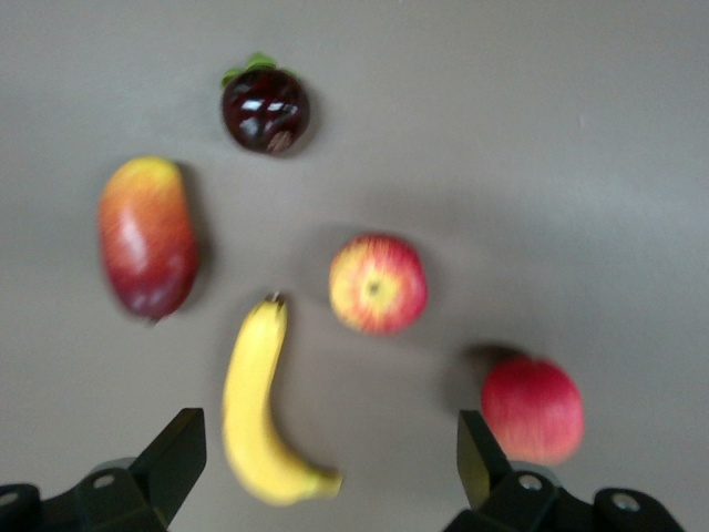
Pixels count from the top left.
Looking down the gripper's axis, the fingertips are behind the apple near column 378, row 277 by 132mm.
The forward offset of the banana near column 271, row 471 from the gripper's fingertips along the tool axis is 186mm.
To center on the banana, the arm must translate left.
